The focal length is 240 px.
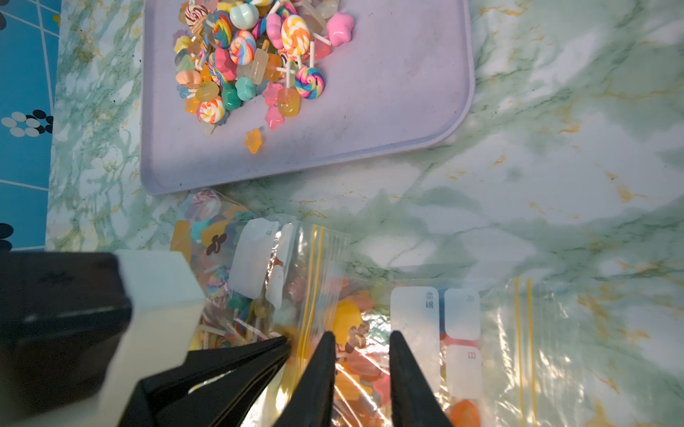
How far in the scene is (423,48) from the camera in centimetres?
17.5

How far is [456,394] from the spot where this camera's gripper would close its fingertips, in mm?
87

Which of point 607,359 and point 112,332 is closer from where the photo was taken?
point 112,332

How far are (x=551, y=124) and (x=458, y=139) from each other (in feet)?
0.169

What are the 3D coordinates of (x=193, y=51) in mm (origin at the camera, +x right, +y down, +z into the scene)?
(-174, -159, 257)

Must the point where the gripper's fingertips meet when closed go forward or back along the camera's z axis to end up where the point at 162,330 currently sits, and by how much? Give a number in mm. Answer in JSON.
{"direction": "back", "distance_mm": 24}

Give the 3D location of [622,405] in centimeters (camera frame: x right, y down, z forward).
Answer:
(13.7, 9.5, 12.3)

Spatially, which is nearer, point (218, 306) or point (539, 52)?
point (539, 52)

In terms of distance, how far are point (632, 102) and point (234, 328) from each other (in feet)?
0.963

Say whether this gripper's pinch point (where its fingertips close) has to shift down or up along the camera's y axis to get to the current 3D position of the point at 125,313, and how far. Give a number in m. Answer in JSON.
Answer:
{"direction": "up", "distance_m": 0.026}

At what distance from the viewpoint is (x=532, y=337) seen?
13.5 centimetres

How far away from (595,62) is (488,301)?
0.144 m

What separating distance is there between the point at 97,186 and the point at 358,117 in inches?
17.28

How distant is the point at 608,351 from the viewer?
0.414 feet

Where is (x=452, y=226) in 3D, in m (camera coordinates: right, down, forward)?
(0.066, 0.011, 0.162)

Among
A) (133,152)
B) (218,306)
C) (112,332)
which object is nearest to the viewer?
(112,332)

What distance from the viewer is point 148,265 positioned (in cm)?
7.4

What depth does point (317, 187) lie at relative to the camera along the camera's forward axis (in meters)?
0.206

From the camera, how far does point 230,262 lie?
190 mm

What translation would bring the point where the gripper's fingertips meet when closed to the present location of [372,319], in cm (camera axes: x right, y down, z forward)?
(1.1, 1.6, 5.8)

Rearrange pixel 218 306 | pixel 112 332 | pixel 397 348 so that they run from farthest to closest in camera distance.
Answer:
pixel 218 306, pixel 397 348, pixel 112 332

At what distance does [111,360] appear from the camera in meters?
0.065

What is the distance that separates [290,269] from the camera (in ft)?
0.566

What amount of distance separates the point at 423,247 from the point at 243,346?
0.135 metres

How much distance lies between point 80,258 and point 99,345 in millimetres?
22

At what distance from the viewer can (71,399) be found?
2.49 inches

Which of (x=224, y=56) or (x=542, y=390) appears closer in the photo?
(x=542, y=390)
